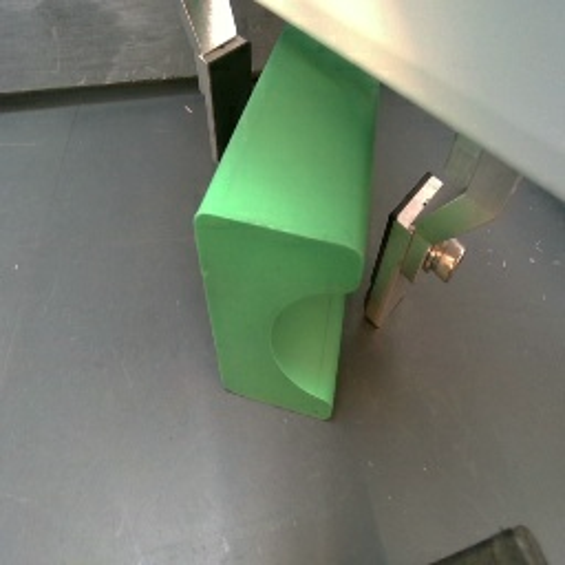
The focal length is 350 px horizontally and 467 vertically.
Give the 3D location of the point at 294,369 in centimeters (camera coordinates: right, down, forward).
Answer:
(0.5, 1.8, 10.1)

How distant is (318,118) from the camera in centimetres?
8.9

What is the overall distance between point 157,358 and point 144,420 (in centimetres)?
1.7

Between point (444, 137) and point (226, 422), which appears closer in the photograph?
point (226, 422)

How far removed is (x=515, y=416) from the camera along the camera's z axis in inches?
4.40

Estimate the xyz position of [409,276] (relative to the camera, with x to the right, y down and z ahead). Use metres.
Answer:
(0.043, -0.002, 0.112)

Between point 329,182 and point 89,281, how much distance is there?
0.11 metres

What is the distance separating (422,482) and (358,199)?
0.07 m

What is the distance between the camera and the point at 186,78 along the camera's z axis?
0.21 meters

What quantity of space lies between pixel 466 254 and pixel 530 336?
0.03 metres

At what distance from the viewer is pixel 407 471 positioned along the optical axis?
103 millimetres

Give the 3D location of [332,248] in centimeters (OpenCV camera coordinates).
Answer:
(1.1, -0.5, 6.7)

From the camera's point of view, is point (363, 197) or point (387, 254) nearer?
point (363, 197)

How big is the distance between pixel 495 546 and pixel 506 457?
52mm

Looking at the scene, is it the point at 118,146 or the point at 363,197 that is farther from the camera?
the point at 118,146

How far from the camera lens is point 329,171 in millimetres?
78

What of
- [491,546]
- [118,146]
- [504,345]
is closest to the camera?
[491,546]

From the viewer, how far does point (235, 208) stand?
71 millimetres

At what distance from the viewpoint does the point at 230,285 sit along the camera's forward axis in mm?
82

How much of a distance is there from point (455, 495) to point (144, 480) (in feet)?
0.30

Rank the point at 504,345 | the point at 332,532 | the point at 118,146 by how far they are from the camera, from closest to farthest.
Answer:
the point at 332,532, the point at 504,345, the point at 118,146

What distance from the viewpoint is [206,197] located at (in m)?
0.07

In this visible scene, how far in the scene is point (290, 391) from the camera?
105 mm
